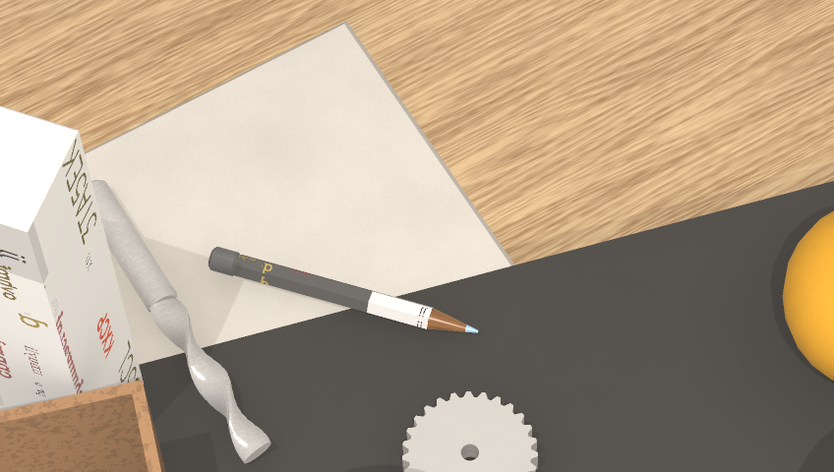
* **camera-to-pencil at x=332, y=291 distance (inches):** 40.2
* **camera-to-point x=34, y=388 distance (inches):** 37.4
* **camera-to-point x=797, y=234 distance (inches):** 40.8
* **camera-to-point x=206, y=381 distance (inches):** 39.5
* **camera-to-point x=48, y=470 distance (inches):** 37.9
